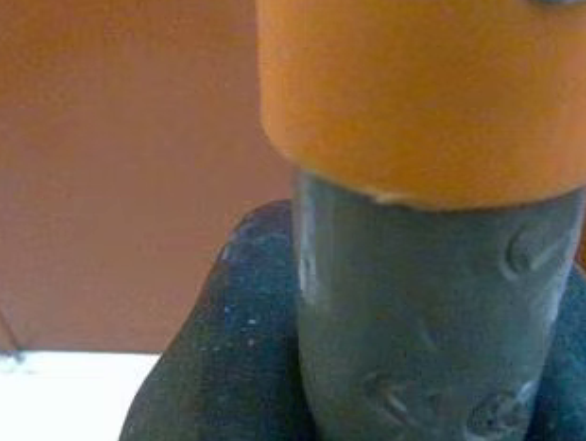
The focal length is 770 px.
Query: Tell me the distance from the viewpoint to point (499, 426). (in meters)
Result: 0.06 meters.
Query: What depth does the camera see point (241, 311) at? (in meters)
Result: 0.07 meters.
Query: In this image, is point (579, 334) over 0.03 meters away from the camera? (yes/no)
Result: Yes.
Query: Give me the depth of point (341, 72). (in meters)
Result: 0.06 meters.
